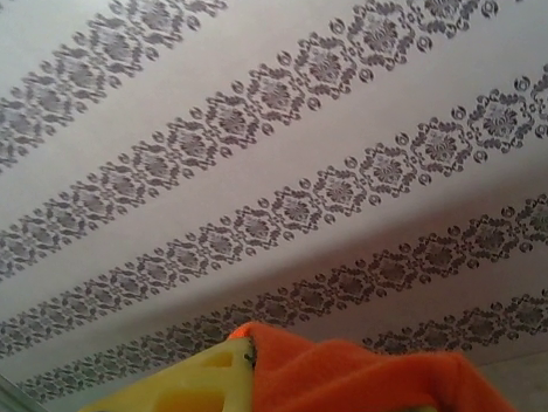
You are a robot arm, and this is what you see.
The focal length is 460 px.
The estimated depth of the spot at (416, 268) from the camera is 57.8 centimeters.
The spot at (54, 362) is at a depth of 84.2 centimeters.
The distance from the camera to the spot at (414, 310) comes out to 61.7 centimeters.
The segment joining the spot at (445, 235) and the spot at (108, 117) has a length of 41.7 centimeters.
The distance from the camera to the spot at (108, 117) minus the distance to the spot at (432, 13) comes out to 11.7 centimeters.
The range from the camera to the spot at (456, 337) is 63.1 centimeters.
